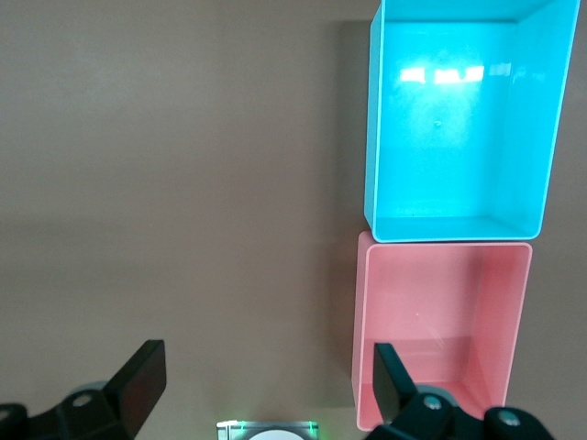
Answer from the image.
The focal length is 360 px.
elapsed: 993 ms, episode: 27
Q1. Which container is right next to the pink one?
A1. The blue bin is right next to the pink one.

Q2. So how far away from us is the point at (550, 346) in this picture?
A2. ~65.8 centimeters.

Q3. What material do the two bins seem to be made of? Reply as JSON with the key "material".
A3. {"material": "plastic"}

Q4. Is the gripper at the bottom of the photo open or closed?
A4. Open

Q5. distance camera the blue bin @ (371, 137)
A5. ~50.7 centimeters.

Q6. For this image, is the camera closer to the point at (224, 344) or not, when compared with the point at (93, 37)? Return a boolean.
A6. False

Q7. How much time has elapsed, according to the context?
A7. 993 ms

